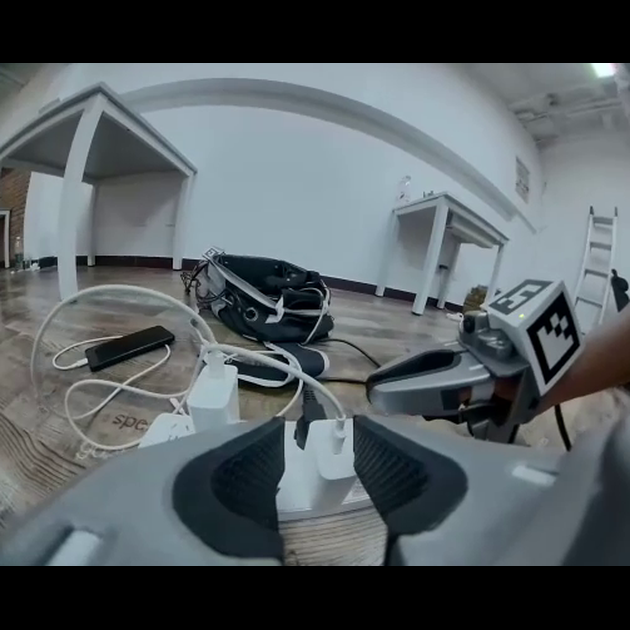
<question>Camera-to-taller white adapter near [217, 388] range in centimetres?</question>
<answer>12.4cm</answer>
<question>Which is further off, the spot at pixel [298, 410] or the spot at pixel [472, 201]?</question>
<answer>the spot at pixel [472, 201]</answer>
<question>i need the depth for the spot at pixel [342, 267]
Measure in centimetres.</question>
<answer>152.3cm</answer>
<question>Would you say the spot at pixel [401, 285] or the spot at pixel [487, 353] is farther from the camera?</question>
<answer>the spot at pixel [401, 285]</answer>
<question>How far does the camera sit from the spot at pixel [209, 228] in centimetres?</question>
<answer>126.5cm</answer>
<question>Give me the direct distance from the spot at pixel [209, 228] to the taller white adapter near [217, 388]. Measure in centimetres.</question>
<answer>151.5cm</answer>
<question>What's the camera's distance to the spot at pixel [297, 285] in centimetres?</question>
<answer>60.8cm</answer>
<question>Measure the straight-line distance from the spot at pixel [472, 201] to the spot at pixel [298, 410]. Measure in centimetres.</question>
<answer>253.3cm</answer>
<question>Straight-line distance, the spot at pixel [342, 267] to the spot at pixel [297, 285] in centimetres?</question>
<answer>100.0cm</answer>
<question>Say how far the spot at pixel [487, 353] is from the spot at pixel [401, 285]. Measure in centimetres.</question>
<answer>168.8cm</answer>
